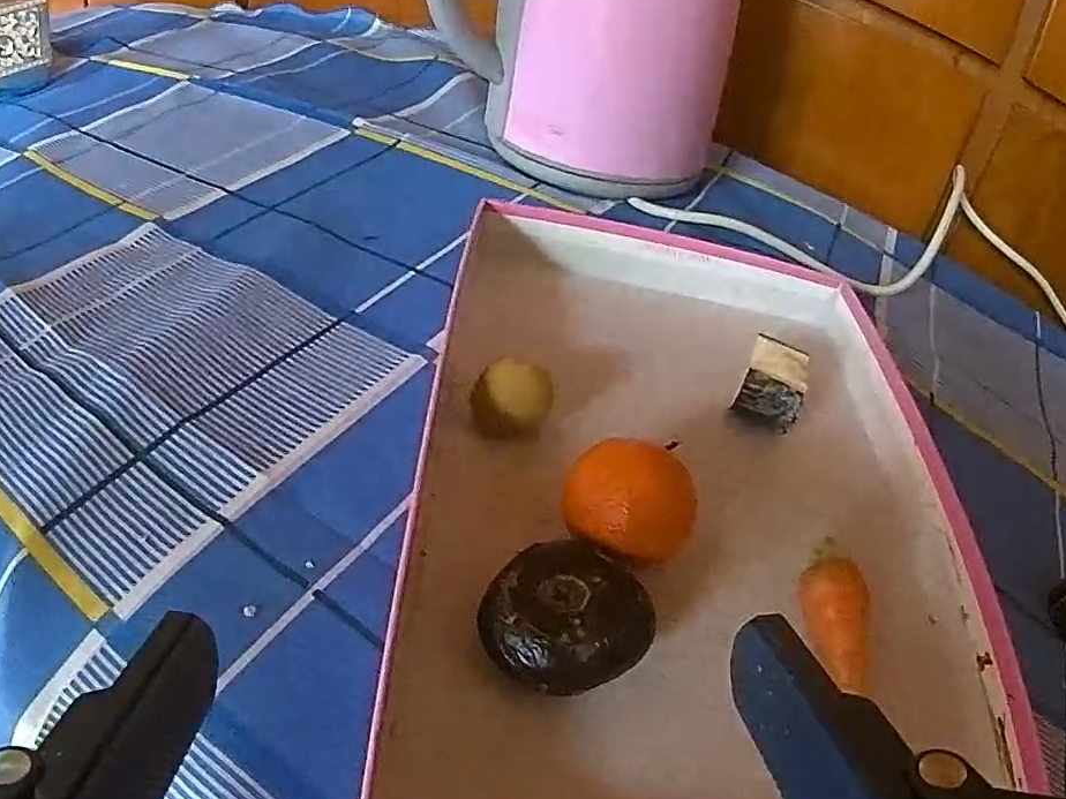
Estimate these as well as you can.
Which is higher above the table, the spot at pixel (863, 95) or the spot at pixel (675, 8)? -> The spot at pixel (675, 8).
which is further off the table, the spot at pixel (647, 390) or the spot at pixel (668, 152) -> The spot at pixel (668, 152).
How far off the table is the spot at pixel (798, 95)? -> Roughly 6.4 cm.
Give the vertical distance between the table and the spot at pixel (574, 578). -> Roughly 2.4 cm.
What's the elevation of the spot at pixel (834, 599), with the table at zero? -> Roughly 1.7 cm.
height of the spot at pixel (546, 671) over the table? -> Roughly 1.8 cm.
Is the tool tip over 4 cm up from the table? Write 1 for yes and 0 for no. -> 1.
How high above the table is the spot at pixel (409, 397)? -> Roughly 0.0 cm.
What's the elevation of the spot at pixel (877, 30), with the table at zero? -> Roughly 13.9 cm.
